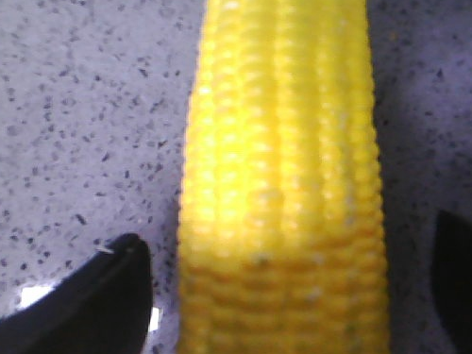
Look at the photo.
Input: how far is the hand from the corn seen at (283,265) at the finger tips
Use centimeters.
Output: 2.5cm away.
